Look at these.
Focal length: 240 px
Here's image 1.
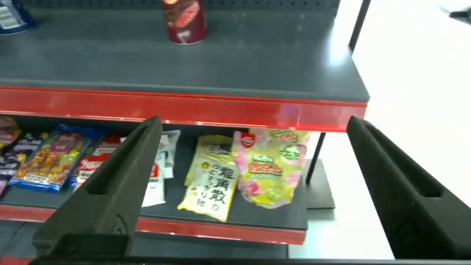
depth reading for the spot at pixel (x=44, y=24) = 49.7 cm
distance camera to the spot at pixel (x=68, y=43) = 43.1 cm
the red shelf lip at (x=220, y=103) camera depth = 31.4 cm
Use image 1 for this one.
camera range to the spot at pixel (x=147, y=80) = 33.1 cm
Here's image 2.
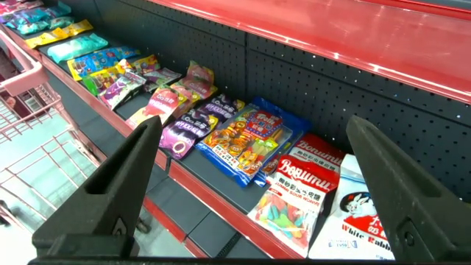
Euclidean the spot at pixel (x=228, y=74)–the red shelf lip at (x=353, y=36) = 60.6 cm
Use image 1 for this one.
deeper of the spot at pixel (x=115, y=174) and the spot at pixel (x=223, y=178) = the spot at pixel (x=223, y=178)
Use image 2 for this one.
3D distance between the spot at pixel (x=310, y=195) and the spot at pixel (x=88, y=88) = 75.9 cm
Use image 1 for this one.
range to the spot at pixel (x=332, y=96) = 30.7 cm
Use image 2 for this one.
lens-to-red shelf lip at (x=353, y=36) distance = 15.1 cm
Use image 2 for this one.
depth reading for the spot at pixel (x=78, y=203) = 7.6 cm
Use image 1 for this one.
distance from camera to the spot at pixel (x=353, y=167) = 136.1 cm
